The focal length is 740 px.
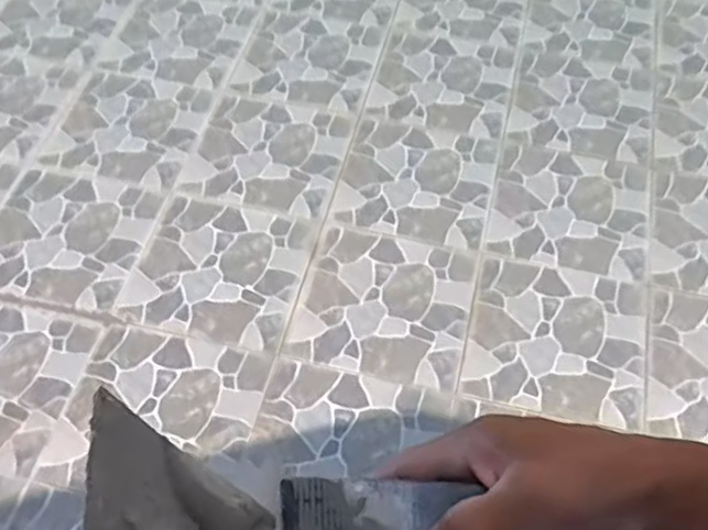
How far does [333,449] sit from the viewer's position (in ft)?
4.927

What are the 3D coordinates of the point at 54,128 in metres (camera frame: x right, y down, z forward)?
(-0.757, -0.343, 1.899)

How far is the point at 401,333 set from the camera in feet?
5.432

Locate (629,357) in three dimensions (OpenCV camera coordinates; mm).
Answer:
(617, 210, 1656)

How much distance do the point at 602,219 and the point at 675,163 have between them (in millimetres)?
353

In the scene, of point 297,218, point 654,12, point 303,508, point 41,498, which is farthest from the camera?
point 654,12

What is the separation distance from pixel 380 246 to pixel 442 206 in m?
0.207

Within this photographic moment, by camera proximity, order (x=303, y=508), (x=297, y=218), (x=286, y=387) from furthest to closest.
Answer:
1. (x=297, y=218)
2. (x=286, y=387)
3. (x=303, y=508)

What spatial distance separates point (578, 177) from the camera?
200.1 centimetres

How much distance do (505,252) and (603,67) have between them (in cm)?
85.0

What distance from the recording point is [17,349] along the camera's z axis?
1563 millimetres

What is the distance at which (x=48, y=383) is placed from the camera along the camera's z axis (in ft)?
5.013

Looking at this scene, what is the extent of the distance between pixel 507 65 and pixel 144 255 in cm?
117.3

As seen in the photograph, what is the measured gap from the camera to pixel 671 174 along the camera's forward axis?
81.51 inches

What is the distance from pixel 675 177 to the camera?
2.063 m

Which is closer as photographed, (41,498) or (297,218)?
(41,498)

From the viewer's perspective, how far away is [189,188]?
1840mm

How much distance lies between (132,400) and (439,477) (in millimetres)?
1295

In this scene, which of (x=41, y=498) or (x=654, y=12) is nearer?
(x=41, y=498)

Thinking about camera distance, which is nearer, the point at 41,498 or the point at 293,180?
the point at 41,498

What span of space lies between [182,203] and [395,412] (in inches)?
28.84

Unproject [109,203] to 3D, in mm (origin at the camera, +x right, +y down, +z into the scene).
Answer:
(-587, -144, 1791)

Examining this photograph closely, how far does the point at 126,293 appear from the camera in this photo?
1680 millimetres
